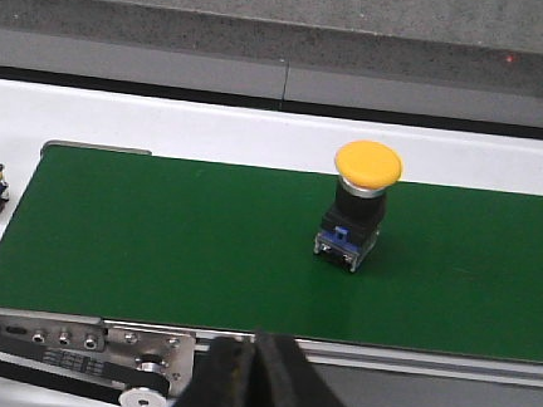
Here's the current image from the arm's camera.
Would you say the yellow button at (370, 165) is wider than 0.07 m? no
